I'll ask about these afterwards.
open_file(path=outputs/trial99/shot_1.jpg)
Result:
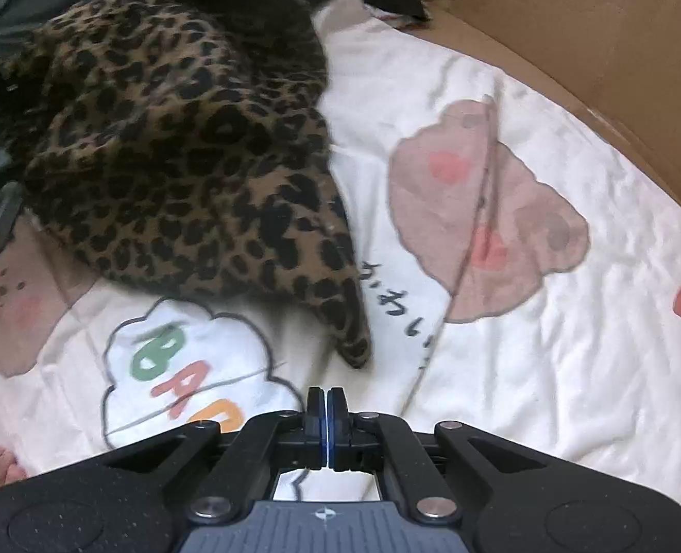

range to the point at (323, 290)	0.20 meters
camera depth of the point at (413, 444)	0.08 meters
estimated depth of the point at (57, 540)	0.04 meters
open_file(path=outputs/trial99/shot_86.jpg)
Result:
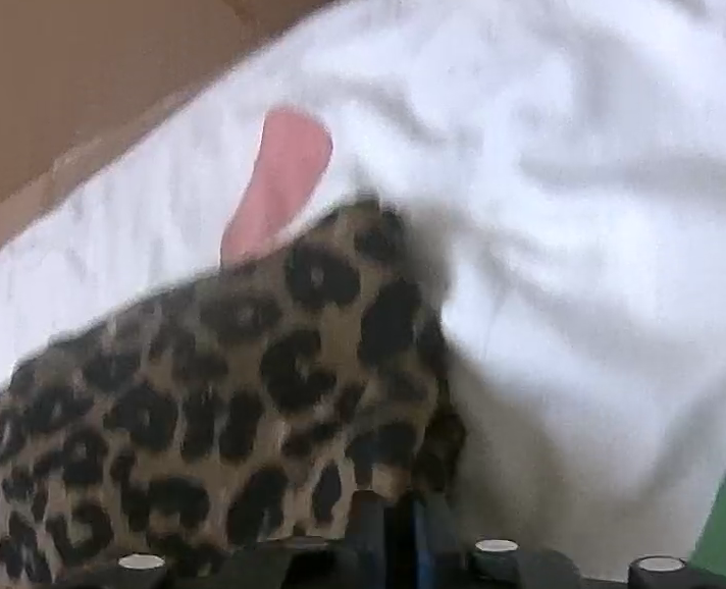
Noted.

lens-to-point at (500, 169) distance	0.24 meters
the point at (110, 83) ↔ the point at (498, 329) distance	0.30 meters
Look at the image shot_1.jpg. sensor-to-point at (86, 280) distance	0.27 meters
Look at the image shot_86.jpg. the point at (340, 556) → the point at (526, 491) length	0.10 meters
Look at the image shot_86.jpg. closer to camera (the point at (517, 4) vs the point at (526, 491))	The point at (526, 491)
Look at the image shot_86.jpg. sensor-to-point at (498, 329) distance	0.21 meters
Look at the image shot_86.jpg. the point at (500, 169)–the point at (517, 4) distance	0.07 meters
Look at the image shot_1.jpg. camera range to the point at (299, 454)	0.09 meters
